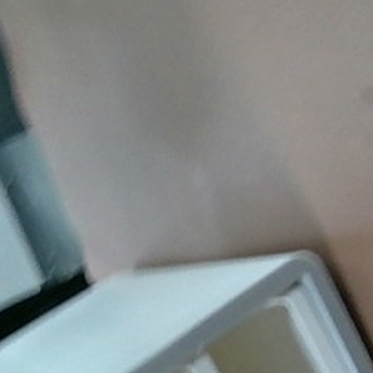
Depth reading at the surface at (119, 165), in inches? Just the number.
23.4
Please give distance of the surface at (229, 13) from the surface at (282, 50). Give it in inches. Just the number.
1.6
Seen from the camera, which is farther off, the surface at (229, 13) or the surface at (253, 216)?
surface at (253, 216)
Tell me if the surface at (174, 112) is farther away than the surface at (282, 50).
Yes
